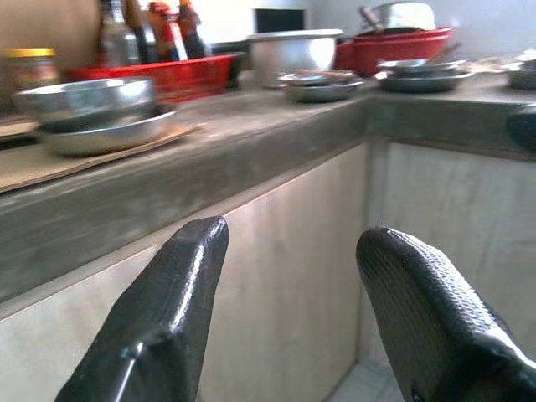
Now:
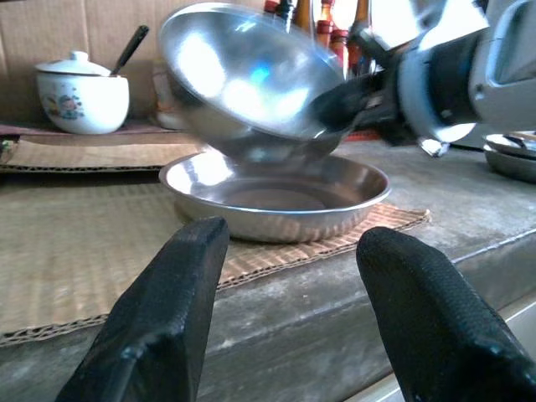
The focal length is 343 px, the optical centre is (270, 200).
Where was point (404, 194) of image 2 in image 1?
[211, 122]
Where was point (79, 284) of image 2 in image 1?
out of view
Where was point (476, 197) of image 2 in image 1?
[260, 116]
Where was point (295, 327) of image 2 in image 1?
[112, 182]
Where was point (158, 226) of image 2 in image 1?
[32, 161]
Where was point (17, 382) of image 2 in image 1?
out of view
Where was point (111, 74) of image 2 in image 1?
out of view
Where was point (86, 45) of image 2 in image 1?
out of view
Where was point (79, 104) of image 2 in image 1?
out of view
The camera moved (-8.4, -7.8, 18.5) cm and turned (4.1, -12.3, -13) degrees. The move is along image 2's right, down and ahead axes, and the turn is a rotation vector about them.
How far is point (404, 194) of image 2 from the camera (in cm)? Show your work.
Same point in image 1: (211, 122)
Lens distortion: small
With the camera's turn undone = (211, 122) rotated by (-4.1, 12.3, 13) degrees = (301, 145)
Shift in x = 301 - 404 = -103 px
Pixels from centre = 301 - 270 = 31 px
Depth = (focal length × move right - pixels from centre × move ahead) / shift = (343 × (-8.4) - 31 × 18.5) / (-103) = (-2881.2 - 573.5) / (-103) = -3454.7 / (-103) = 33.5 cm
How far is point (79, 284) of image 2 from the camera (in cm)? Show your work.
Same point in image 1: out of view, so can't triangulate
Depth by eye ≈ 15.8 cm
